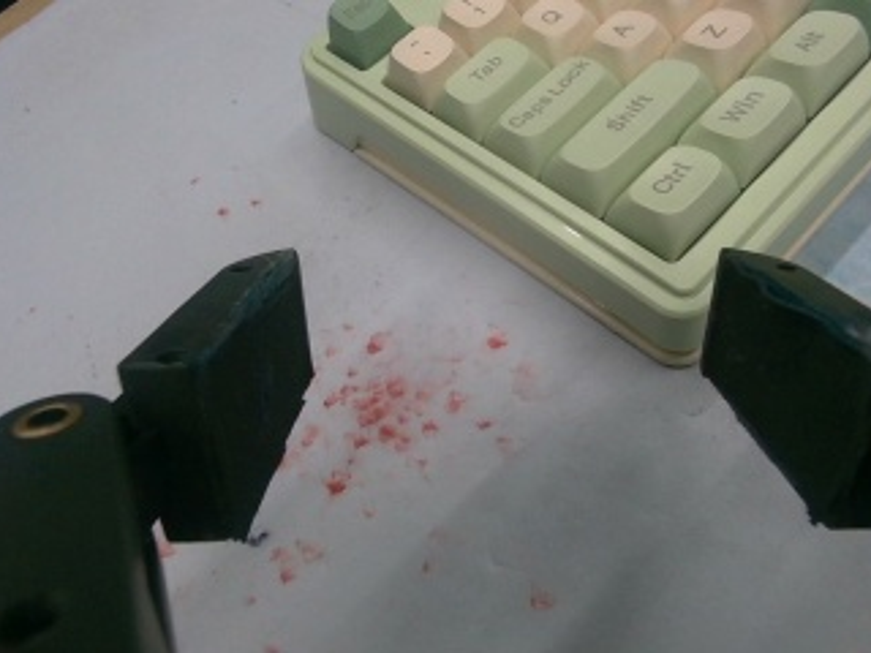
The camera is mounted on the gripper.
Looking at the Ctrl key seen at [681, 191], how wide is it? 2 cm.
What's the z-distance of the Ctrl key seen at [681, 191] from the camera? 12 cm.
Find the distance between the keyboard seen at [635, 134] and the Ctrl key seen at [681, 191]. 2 cm.
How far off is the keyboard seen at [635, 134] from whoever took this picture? 13 cm.
